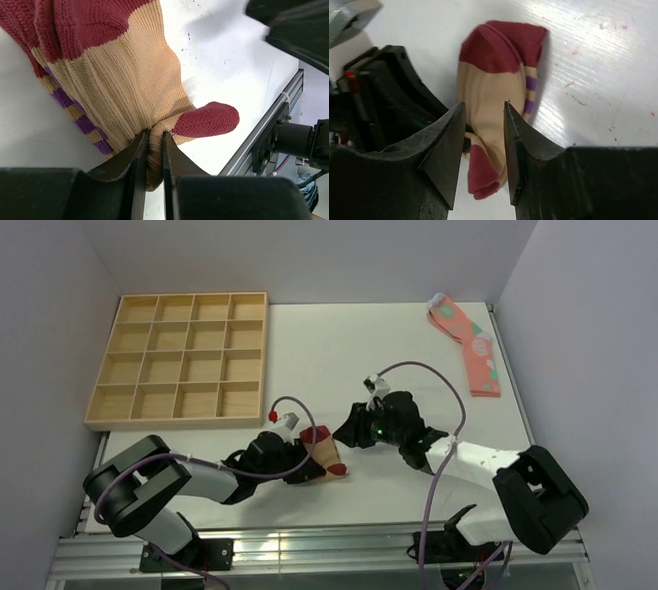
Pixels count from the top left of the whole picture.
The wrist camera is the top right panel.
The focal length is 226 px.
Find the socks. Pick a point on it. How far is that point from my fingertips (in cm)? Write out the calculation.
Where the fingertips would meet: pixel (484, 108), depth: about 14.9 cm
Socks: pixel (496, 88), depth: about 22.0 cm
Forward = object depth - fingertip depth = 22.0 - 14.9 = 7.1 cm
Right of the fingertips: about 0.9 cm
Down from the fingertips: about -1.1 cm
Distance = sqrt(forward^2 + right^2 + down^2) = sqrt(7.1^2 + 0.9^2 + (-1.1)^2) = 7.2 cm
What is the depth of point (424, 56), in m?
0.313
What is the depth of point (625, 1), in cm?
16.9
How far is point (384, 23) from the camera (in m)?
0.386
